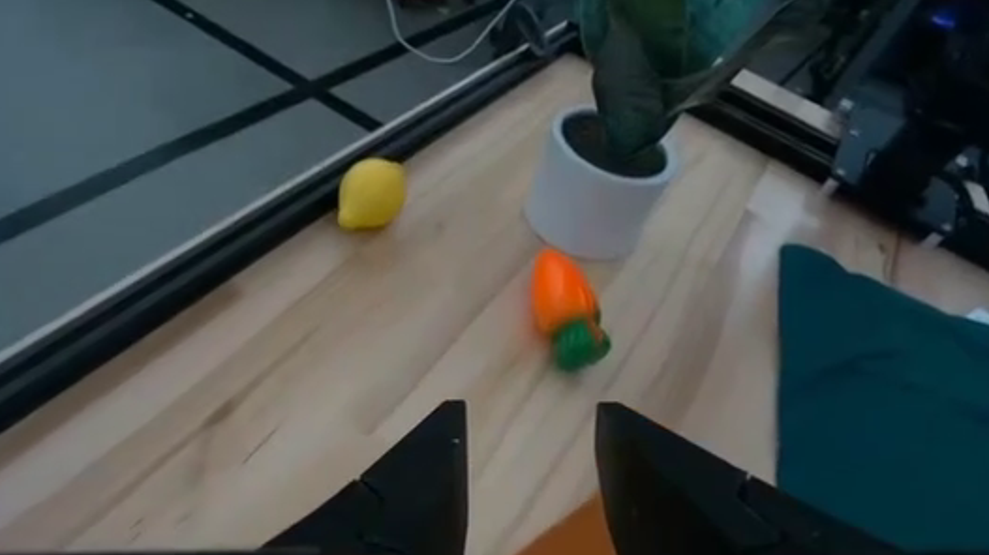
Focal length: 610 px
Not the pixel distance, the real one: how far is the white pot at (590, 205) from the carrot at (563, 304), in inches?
3.5 inches

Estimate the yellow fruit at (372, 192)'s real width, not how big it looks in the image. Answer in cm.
4.3 centimetres

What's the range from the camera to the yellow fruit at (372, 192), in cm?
40.6 centimetres

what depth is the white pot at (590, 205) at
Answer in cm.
42.5 centimetres

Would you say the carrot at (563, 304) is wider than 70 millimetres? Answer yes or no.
no

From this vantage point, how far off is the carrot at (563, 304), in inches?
14.9 inches

